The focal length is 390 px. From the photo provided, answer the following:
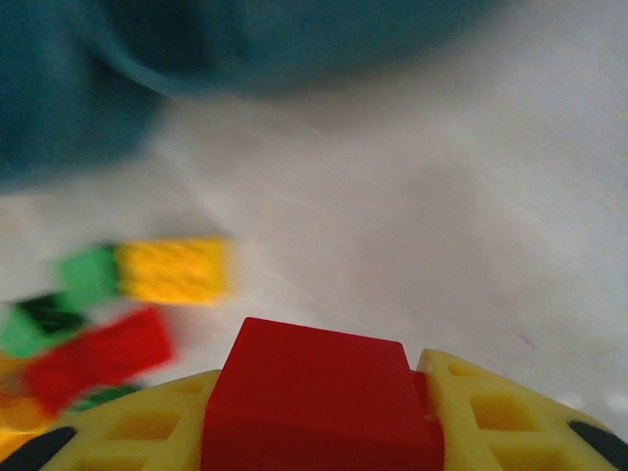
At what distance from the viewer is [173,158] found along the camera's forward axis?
0.201 meters

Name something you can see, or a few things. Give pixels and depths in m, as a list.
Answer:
- red brick (315,393): 0.065 m

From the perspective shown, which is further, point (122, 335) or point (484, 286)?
point (122, 335)

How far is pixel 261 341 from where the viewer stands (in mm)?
79

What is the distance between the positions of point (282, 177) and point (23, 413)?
0.195m

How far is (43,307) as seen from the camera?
0.219 metres

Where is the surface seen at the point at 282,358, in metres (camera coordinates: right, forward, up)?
(-0.005, 0.074, -0.023)

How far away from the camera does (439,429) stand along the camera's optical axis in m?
0.063

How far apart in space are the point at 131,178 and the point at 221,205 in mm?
57

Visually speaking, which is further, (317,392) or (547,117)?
(547,117)

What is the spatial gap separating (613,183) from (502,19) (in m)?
0.076

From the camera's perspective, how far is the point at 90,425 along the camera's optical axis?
6.3cm

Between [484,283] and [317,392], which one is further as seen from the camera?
[484,283]

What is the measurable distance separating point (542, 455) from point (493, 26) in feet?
0.505

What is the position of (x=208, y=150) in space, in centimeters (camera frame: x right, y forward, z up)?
(-5.1, 19.4, 4.4)

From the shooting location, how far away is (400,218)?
17.0 centimetres

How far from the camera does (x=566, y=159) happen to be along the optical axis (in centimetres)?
14.8

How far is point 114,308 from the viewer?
0.740ft
